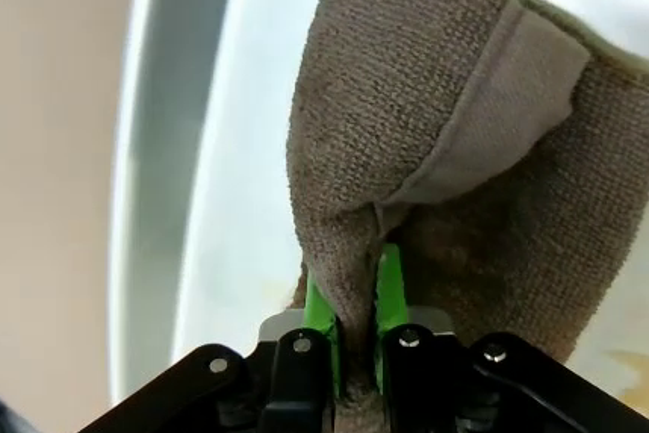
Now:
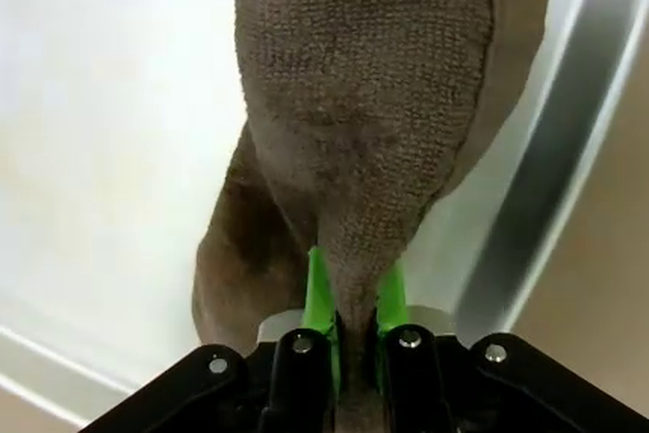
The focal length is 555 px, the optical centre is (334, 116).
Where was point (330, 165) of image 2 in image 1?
moved
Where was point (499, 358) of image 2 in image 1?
on the gripper
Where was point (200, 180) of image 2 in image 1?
hidden
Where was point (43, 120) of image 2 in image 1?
hidden
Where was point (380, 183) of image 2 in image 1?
moved
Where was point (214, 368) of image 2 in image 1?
on the gripper
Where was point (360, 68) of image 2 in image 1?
moved
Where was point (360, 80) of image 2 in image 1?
moved
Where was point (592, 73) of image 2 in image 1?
out of view
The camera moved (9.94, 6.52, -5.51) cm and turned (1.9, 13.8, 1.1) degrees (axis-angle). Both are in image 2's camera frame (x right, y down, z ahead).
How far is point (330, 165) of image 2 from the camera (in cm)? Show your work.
In image 1: it moved, so can't triangulate
Depth ≈ 11.4 cm
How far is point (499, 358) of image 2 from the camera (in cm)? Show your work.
In image 1: it moves with the camera, so can't triangulate
Depth ≈ 9.3 cm
